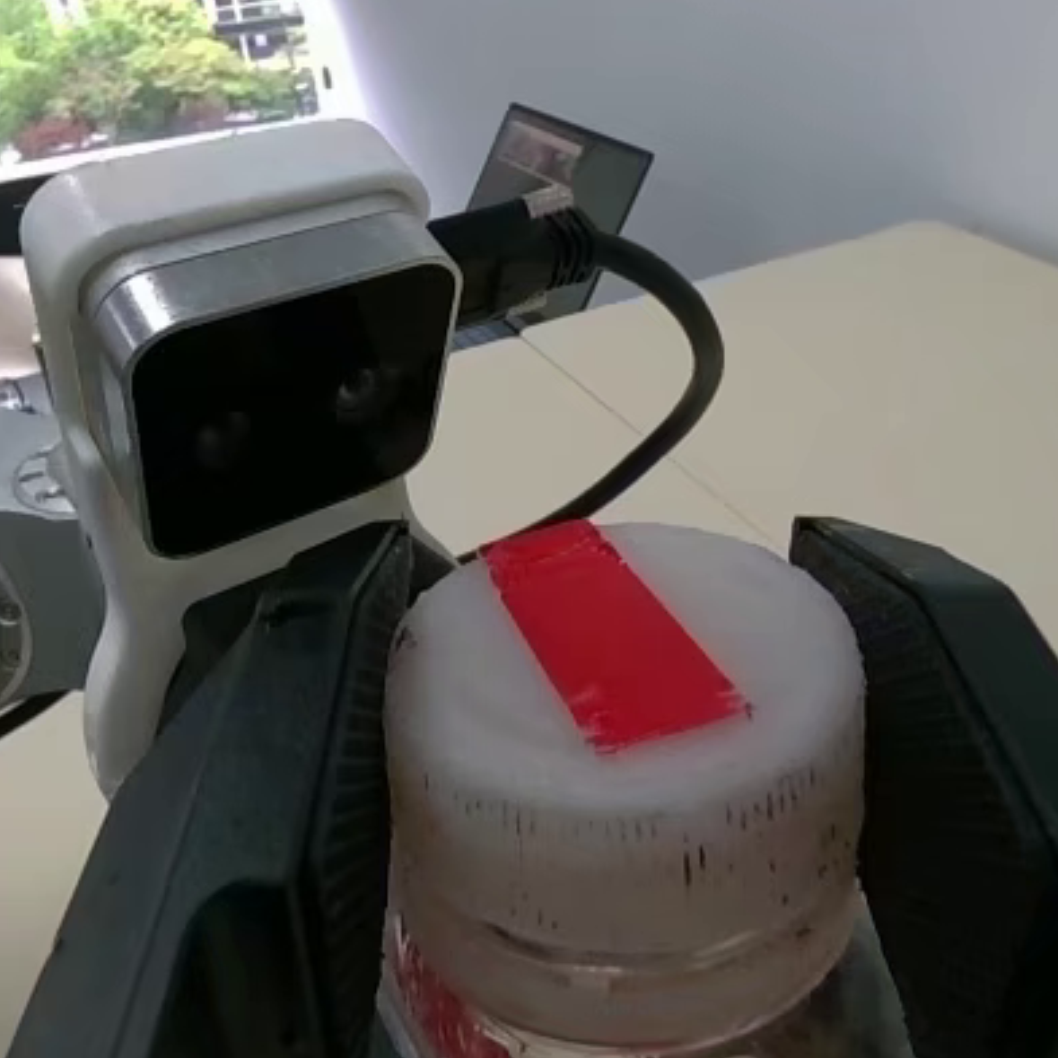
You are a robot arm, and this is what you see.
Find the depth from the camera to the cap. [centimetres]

7.2

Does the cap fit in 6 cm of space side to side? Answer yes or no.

Yes

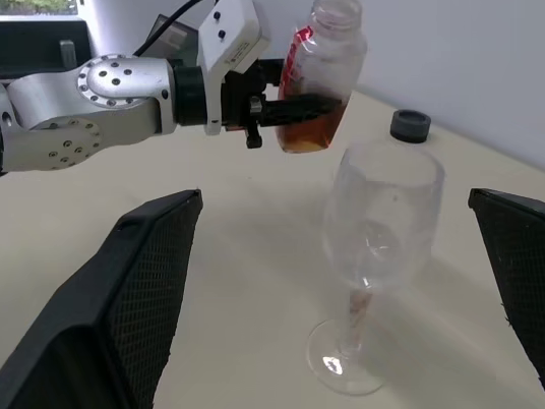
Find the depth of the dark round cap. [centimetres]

62.1

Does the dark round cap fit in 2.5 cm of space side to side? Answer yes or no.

No

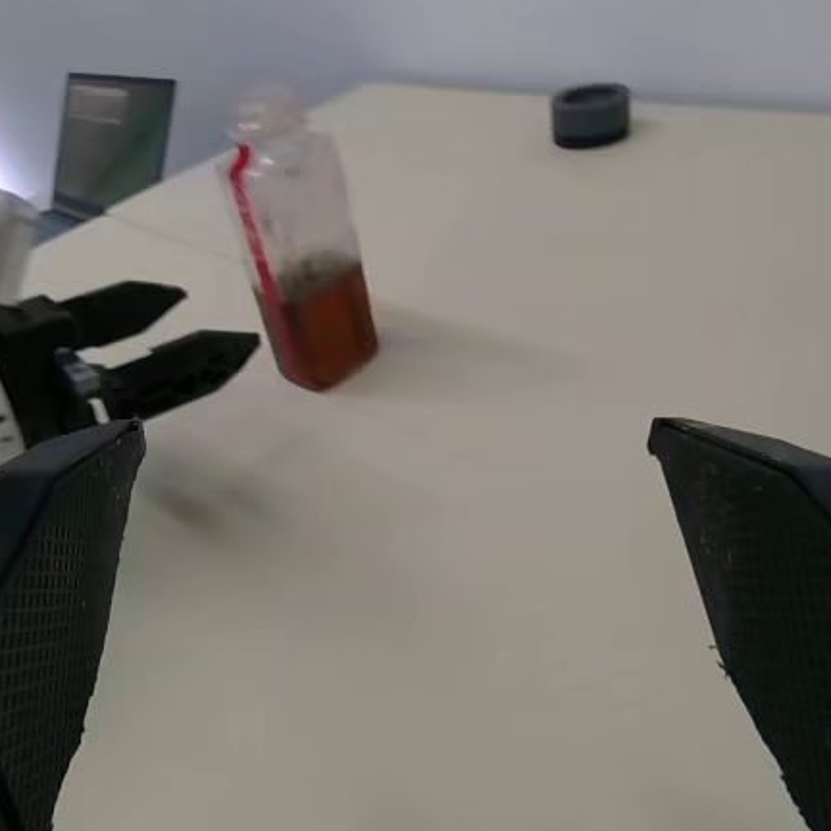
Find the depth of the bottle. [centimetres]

36.8

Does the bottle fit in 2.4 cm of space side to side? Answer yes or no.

No

